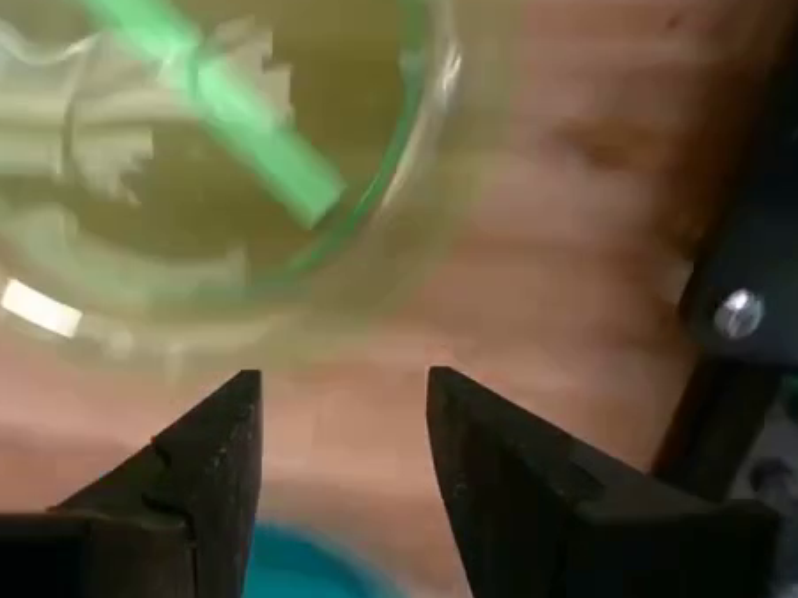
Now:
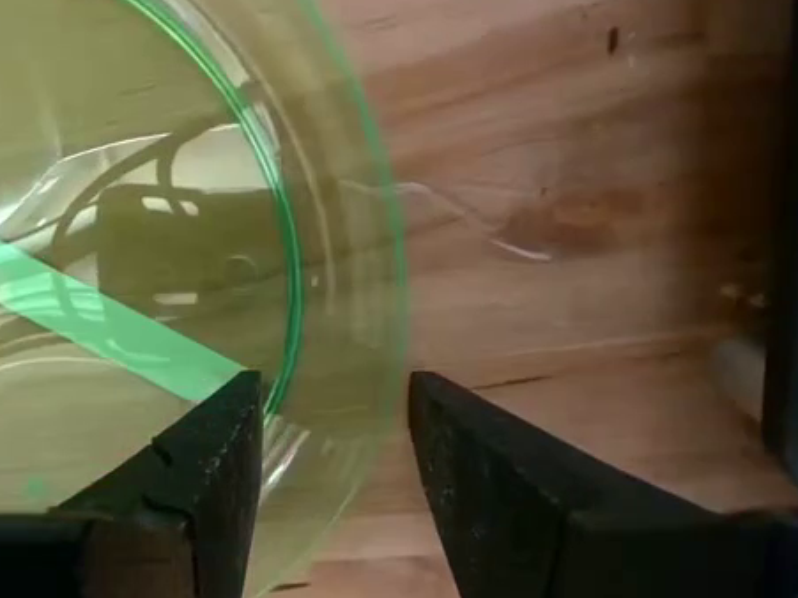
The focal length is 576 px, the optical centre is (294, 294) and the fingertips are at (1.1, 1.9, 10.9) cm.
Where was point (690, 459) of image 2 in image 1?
[619, 337]
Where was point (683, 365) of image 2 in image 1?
[634, 268]
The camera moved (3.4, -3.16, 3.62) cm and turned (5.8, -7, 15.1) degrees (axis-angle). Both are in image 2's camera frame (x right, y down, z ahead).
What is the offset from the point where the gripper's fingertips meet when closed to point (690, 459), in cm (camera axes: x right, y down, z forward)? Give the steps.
Same point in image 1: (619, 337)
Lens distortion: small
Corrected for the turn = (619, 337) rotated by (-5.8, 7, -15.1) degrees = (729, 297)
Disparity in y = 297 - 459 = -162 px
Pixels from centre = 297 - 294 = 3 px
Depth = (focal length * move down - pixels from centre * move ahead) / disparity = (576 * (-3.16) - 3 * 3.62) / (-162) = (-1820.16 - 10.86) / (-162) = -1831.02 / (-162) = 11.3 cm
Right of the camera = (x - centre x) * depth / focal length = (690 - 294) * 11.3 / 576 = 7.8 cm
Down from the camera = (y - centre y) * depth / focal length = (459 - 294) * 11.3 / 576 = 3.2 cm
Offset = (right, down, depth) - fingertips = (7.8, 3.2, 11.3) - (1.1, 1.9, 10.9) = (6.7, 1.3, 0.4) cm
Would closing now pinch that exact spot? no
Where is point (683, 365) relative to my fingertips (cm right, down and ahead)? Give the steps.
Same point in image 1: (634, 268)
Lens distortion: small
Corrected for the turn = (634, 268) rotated by (-5.8, 7, -15.1) degrees = (720, 222)
Disparity in y = 222 - 365 = -143 px
Pixels from centre = 222 - 294 = -72 px
Depth = (focal length * move down - pixels from centre * move ahead) / disparity = (576 * (-3.16) - (-72) * 3.62) / (-143) = (-1820.16 - (-260.64)) / (-143) = -1559.52 / (-143) = 10.9 cm
Right of the camera = (x - centre x) * depth / focal length = (683 - 294) * 10.9 / 576 = 7.4 cm
Down from the camera = (y - centre y) * depth / focal length = (365 - 294) * 10.9 / 576 = 1.3 cm
Offset = (right, down, depth) - fingertips = (7.4, 1.3, 10.9) - (1.1, 1.9, 10.9) = (6.3, -0.6, 0.0) cm
Would closing now pinch that exact spot? no
